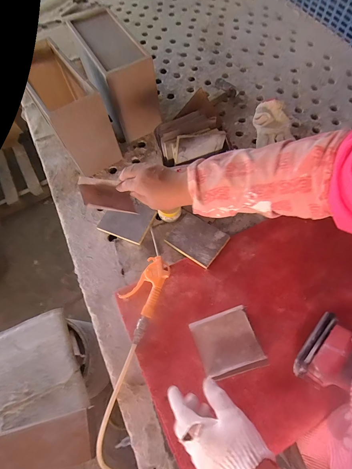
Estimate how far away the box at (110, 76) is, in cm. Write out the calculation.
Edges: (93, 12), (151, 133)
Real size: about 37.9 cm
Size in pixels = sqrt((151 - 93)^2 + (133 - 12)^2) = 134 px
Focal length: about 240 px
Distance = focal length * real size / size in pixels = 240 * 37.9 / 134 = 67.9 cm
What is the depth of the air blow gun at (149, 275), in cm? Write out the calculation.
Edges: (151, 229), (133, 344)
Real size: about 26.1 cm
Size in pixels = sqrt((151 - 133)^2 + (344 - 229)^2) = 116 px
Distance = focal length * real size / size in pixels = 240 * 26.1 / 116 = 54.0 cm
